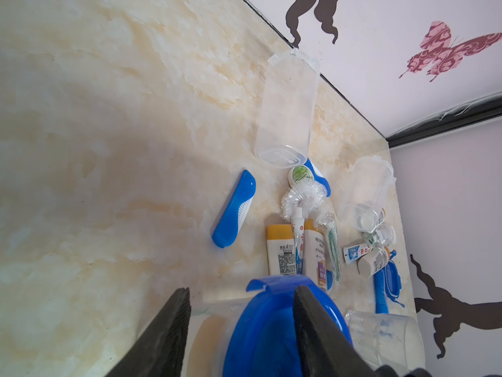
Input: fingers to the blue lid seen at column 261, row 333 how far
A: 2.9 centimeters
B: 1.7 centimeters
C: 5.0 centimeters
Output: B
